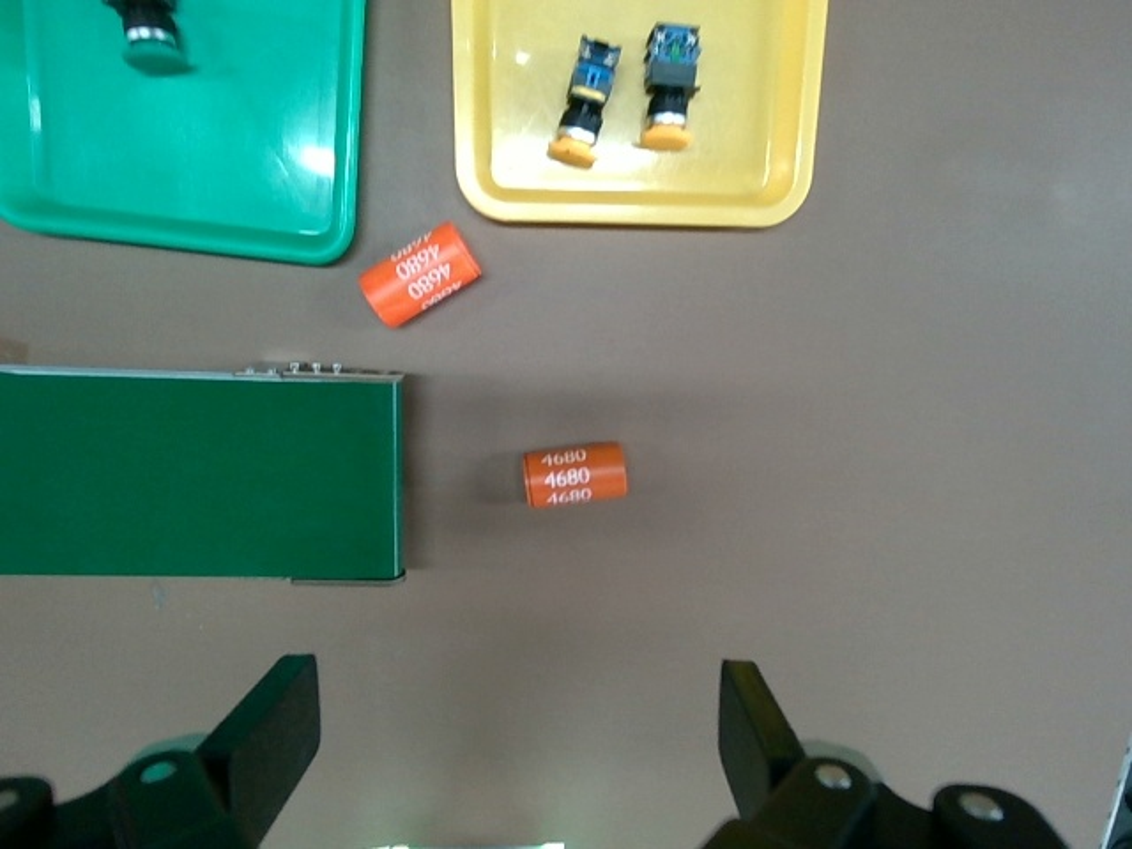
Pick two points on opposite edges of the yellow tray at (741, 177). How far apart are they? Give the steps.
Physical size ≈ 26.6 cm
Opposite edges: (455, 114), (818, 114)
Apparent size = 818 − 455 = 363 px
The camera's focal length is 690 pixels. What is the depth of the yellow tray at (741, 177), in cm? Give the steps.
Distance = focal length × physical size / apparent size = 690 × 26.6 / 363 = 50.6 cm
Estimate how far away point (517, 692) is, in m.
0.62
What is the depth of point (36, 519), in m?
0.48
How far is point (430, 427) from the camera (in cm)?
55.9
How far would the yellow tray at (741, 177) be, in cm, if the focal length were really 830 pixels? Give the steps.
Distance = focal length × physical size / apparent size = 830 × 26.6 / 363 = 60.8 cm
